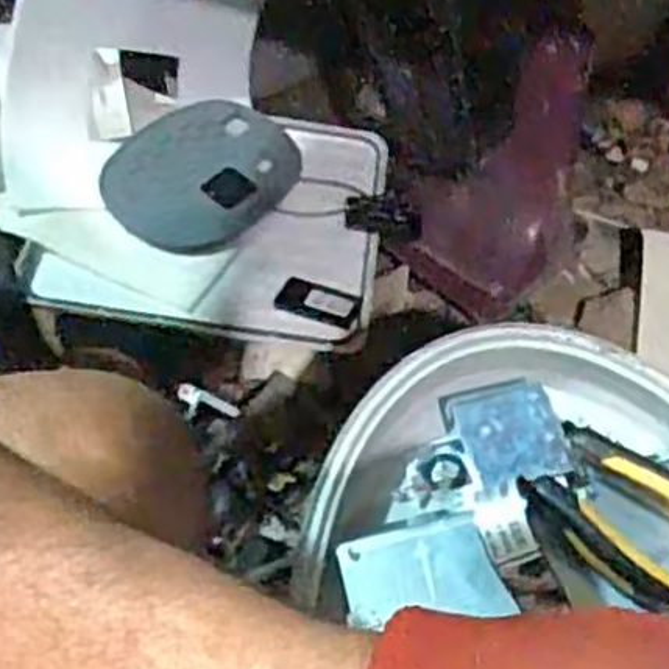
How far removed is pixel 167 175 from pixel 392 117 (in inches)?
16.83

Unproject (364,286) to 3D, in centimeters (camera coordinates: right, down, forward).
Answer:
(2.8, -4.4, 92.7)

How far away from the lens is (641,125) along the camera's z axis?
1.271 m

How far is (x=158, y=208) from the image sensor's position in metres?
0.958

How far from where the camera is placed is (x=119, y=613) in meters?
0.257

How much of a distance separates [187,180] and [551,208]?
348 millimetres

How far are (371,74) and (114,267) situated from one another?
1.640 ft

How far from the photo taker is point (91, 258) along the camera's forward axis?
2.985 ft

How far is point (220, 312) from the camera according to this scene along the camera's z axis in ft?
2.913

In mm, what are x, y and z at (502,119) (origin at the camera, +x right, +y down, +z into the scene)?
(222, -284, 1326)

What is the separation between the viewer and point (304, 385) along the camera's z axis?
3.104 feet

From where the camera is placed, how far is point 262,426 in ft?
3.138

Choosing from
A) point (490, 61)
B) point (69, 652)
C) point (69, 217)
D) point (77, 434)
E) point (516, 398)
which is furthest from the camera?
point (490, 61)

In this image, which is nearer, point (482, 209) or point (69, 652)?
point (69, 652)

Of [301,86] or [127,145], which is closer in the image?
[127,145]

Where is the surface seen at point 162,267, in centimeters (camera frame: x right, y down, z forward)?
(-14.9, -5.9, 91.8)

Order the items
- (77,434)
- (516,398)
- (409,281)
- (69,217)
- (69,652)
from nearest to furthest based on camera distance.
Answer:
(69,652)
(77,434)
(516,398)
(69,217)
(409,281)

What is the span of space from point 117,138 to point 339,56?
1.175ft

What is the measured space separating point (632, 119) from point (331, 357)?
22.93 inches

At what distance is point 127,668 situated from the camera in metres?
0.249

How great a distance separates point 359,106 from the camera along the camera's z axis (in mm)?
1308

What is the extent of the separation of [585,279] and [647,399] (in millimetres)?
570

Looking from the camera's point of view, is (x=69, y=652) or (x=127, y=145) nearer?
(x=69, y=652)
